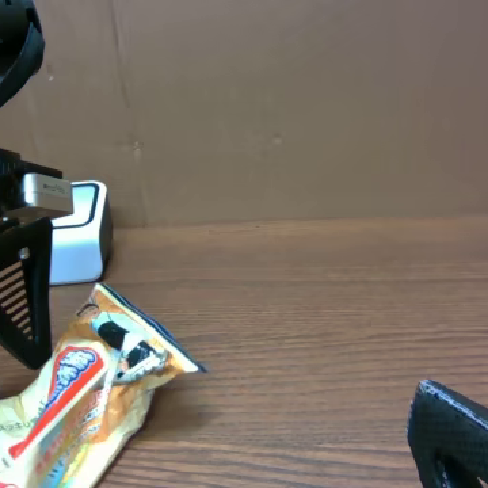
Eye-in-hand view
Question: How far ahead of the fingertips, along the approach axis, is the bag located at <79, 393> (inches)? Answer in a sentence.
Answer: Measured along the approach axis, the fingertips are short of the bag located at <79, 393> by 5.9 inches.

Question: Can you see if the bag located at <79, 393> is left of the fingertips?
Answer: Yes.

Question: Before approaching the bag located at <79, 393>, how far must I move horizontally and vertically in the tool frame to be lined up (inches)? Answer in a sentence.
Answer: The gripper should go 3.0 inches to the left and 5.5 inches down.

